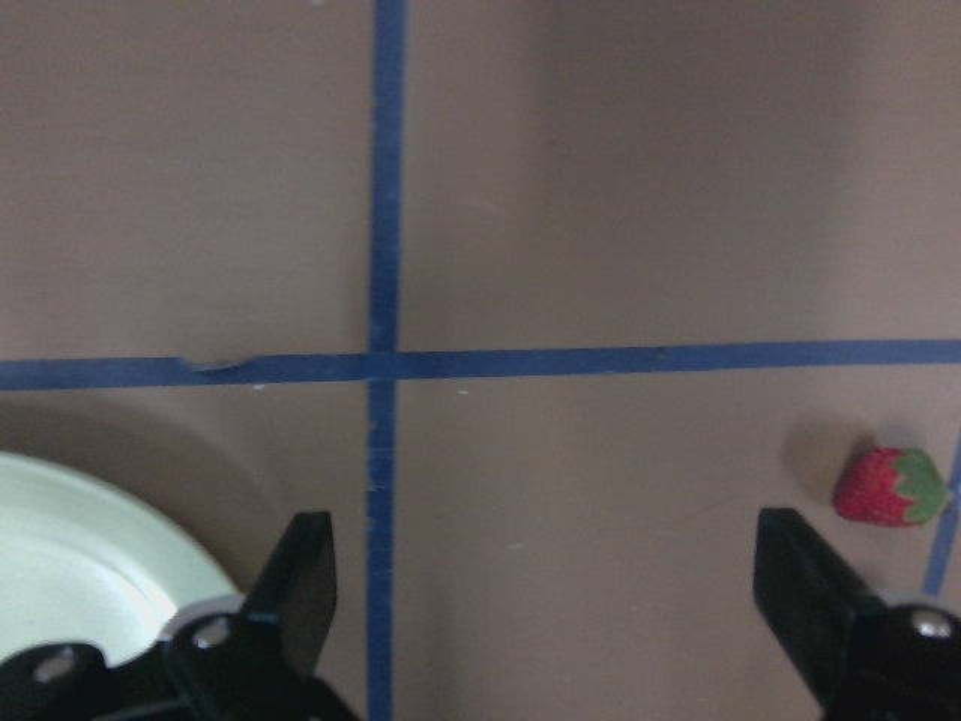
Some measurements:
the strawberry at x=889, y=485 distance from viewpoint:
10.1 inches
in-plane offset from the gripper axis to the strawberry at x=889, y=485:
5.2 inches right, 1.1 inches down
